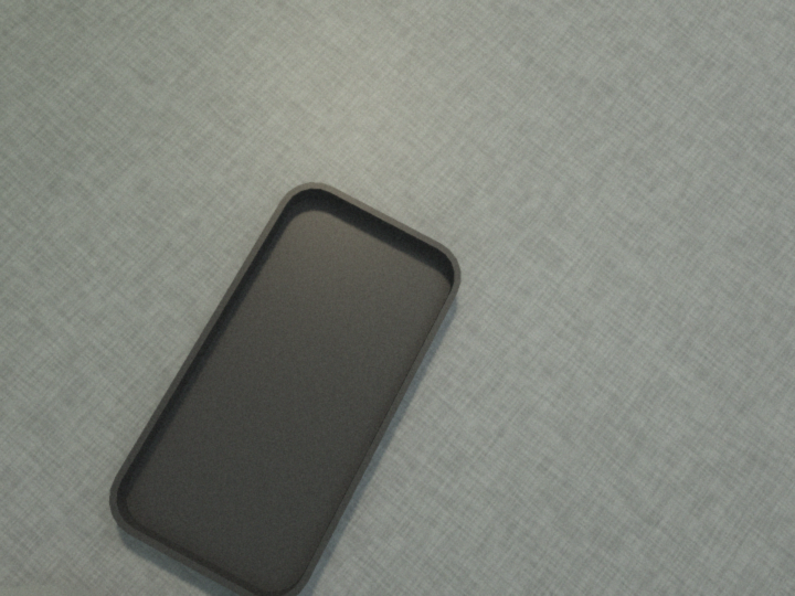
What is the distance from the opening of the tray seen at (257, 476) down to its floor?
14 millimetres
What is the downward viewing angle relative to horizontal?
77°
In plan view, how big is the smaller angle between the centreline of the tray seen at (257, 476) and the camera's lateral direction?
62°
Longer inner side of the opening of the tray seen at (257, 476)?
183 millimetres
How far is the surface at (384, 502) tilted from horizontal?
0°
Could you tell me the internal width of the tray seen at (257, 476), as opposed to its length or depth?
94 millimetres
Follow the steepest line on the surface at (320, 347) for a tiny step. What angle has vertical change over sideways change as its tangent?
0°
